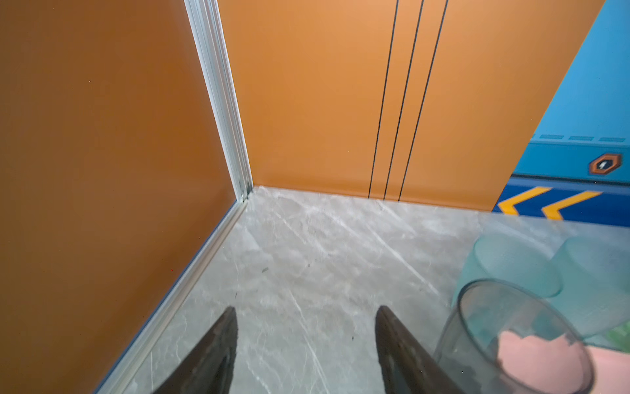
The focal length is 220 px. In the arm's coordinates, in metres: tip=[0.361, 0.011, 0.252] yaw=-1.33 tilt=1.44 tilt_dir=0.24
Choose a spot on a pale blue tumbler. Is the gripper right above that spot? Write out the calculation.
Pale blue tumbler: pixel (502, 259)
Going straight down, the gripper lands: below the image
Offset right in the image ≈ 0.224 m
Offset up in the image ≈ 0.121 m
Image right, in the arm's axes = (cos(yaw), sin(yaw)) = (cos(-1.33), sin(-1.33)) = (0.238, -0.971)
Image up, in the arm's axes = (-sin(yaw), cos(yaw)) = (0.971, 0.238)
Move = offset right * image right + offset up * image up = 0.224 * (0.238, -0.971) + 0.121 * (0.971, 0.238) = (0.171, -0.189) m
New position = tip + move = (0.361, 0.011) + (0.171, -0.189) = (0.532, -0.178) m
Distance to move = sqrt(0.171^2 + (-0.189)^2) = 0.255 m
Lined up (within 0.02 m)? 0.255 >= 0.02, so no
